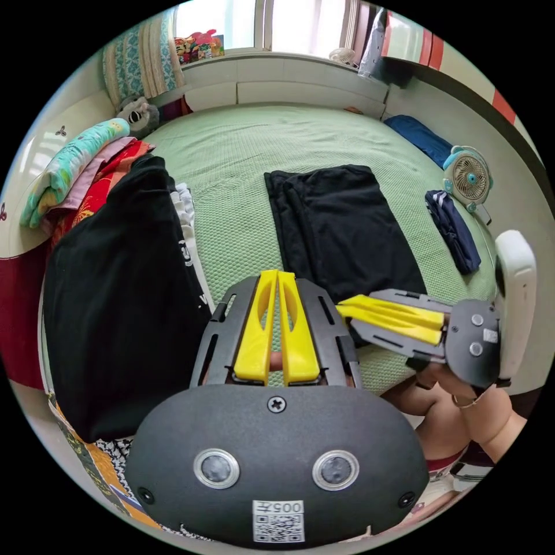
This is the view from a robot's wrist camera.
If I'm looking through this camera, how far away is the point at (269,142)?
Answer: 42.4 cm.
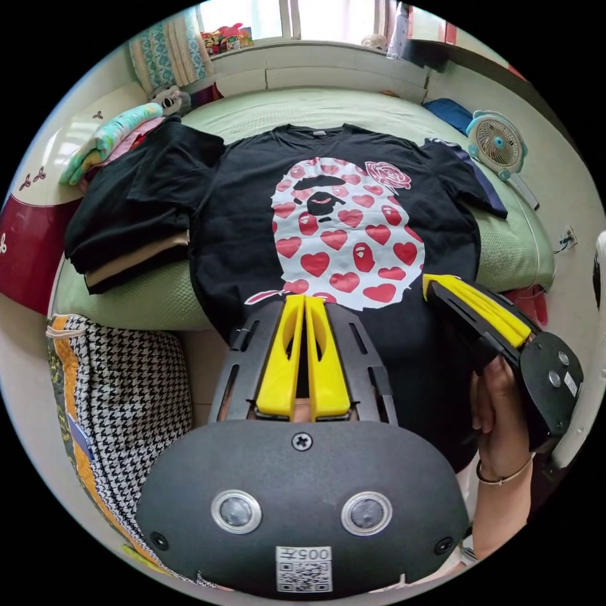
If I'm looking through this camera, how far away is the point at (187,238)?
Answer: 24.2 cm.
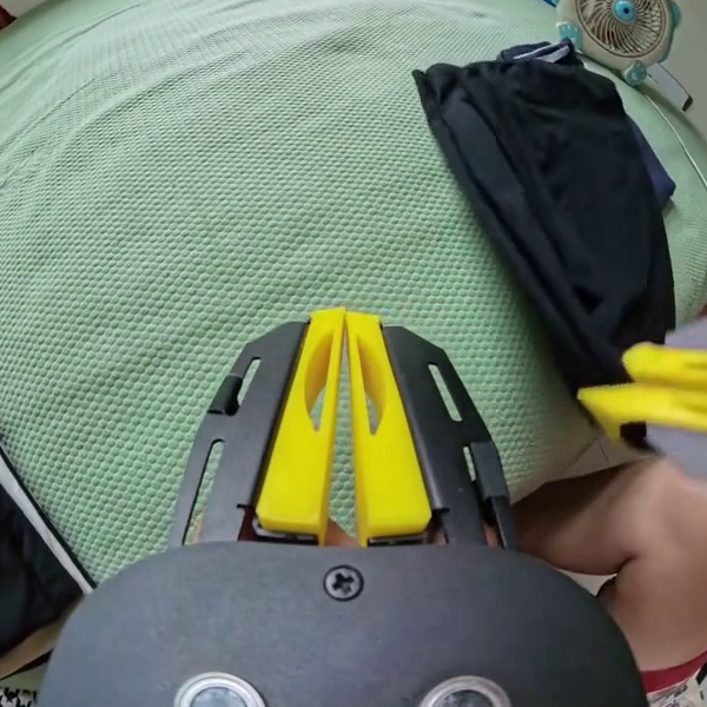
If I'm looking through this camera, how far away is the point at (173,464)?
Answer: 19.5 cm.
